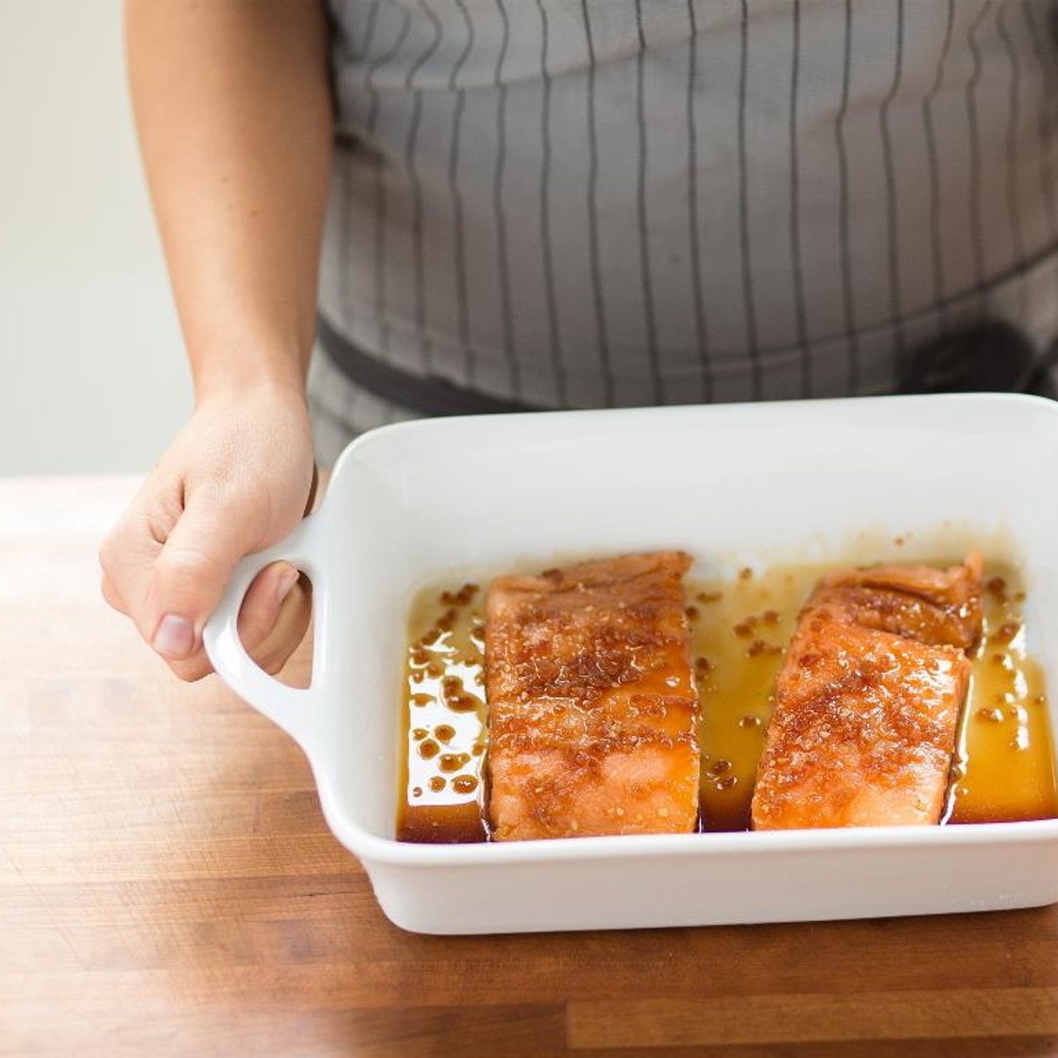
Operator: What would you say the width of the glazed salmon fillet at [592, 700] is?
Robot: 68 mm
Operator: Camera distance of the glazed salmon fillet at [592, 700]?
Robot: 742 mm
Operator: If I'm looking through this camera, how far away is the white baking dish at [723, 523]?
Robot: 793 mm
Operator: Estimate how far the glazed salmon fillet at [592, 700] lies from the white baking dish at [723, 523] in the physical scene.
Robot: 89 mm
